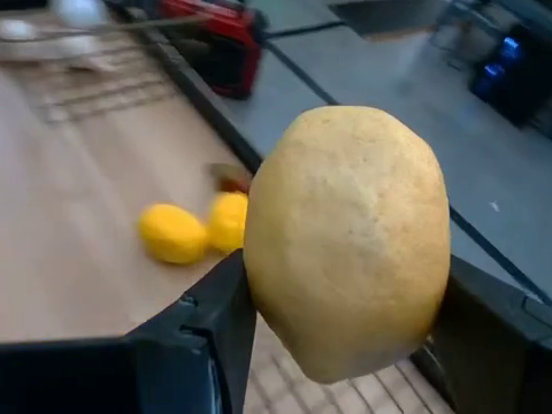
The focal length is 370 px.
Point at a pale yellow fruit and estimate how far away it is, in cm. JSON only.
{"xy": [345, 235], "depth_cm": 7.7}
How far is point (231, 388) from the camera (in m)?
0.08
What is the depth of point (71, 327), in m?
0.31
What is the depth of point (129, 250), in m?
0.36
